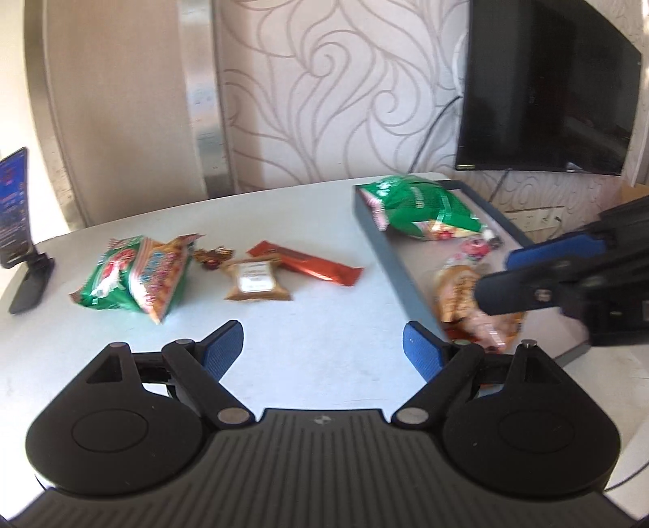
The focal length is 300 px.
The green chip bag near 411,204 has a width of 6.6 centimetres.
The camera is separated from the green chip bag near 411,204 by 29.9 centimetres.
